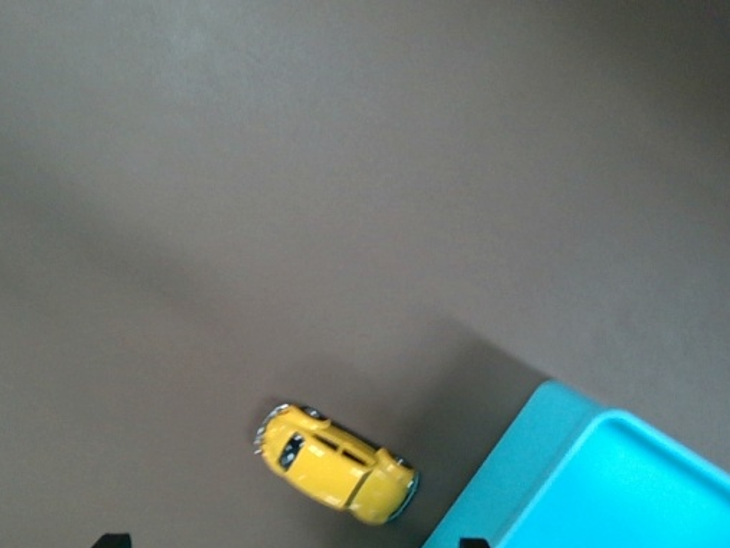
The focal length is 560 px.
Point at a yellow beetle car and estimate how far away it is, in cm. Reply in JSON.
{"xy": [336, 463], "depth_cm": 35.7}
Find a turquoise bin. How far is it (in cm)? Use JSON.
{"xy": [621, 547], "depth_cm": 39.9}
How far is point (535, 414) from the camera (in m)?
0.341
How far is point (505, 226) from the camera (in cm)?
34.9
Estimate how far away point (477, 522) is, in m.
0.338
